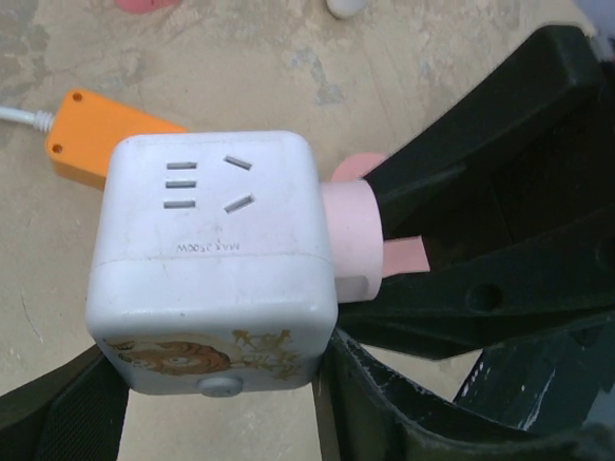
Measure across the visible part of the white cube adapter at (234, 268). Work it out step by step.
Actual size ≈ 7.0 cm
Edge pixels: (234, 133), (234, 394)
Size in the image = 394 - 133 = 261 px
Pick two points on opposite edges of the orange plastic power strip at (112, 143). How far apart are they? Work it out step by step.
Actual size ≈ 5.4 cm
Edge pixels: (95, 187), (127, 106)
Size in the image = √((127 - 95)² + (187 - 106)²) = 87 px
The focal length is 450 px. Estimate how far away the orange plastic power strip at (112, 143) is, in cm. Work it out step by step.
Depth = focal length · actual size / size in the image = 450 · 5.4 / 87 = 27.9 cm
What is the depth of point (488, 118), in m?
0.130
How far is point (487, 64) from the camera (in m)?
0.449
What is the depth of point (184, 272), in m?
0.098
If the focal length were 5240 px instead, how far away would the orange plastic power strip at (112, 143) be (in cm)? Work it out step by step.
Depth = focal length · actual size / size in the image = 5240 · 5.4 / 87 = 325.2 cm
